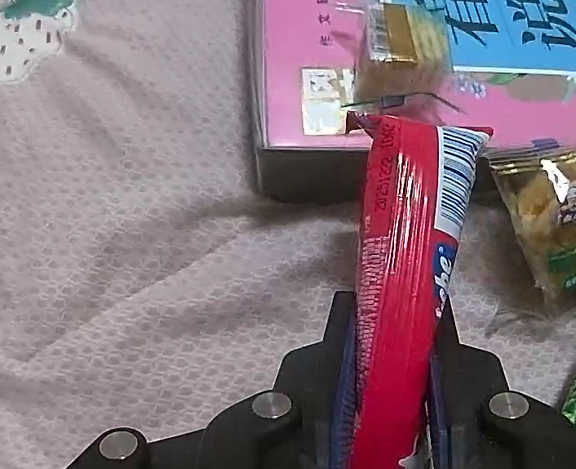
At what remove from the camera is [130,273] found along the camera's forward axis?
0.536ft

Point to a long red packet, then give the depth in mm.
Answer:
[408,274], 99 mm

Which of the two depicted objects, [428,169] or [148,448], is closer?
[148,448]

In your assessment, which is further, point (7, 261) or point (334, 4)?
point (334, 4)

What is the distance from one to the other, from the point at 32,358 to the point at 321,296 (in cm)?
10.4

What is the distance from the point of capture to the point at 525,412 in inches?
2.91

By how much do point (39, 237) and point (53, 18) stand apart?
0.377ft

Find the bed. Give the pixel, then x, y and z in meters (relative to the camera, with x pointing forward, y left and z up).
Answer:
(97,208), at (0.168, 0.067, 0.007)

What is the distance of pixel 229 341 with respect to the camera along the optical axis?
160mm

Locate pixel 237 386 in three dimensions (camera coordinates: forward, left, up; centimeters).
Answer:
(15.5, 1.7, -4.8)

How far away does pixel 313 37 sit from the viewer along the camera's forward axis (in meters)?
0.204

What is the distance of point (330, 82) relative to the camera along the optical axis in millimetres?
196

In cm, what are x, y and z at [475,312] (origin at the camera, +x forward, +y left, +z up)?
(17.1, -6.6, -2.9)

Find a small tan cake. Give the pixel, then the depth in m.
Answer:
[408, 42], 0.175 m

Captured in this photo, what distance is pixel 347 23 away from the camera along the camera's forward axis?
8.18 inches

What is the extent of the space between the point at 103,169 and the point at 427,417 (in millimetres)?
137

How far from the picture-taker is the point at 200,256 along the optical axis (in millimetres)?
169

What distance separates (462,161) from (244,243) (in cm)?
8.5

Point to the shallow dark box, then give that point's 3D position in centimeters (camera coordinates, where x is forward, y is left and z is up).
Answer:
(276, 184), at (17.1, 0.4, 1.7)

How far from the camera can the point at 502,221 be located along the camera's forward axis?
17.8 cm
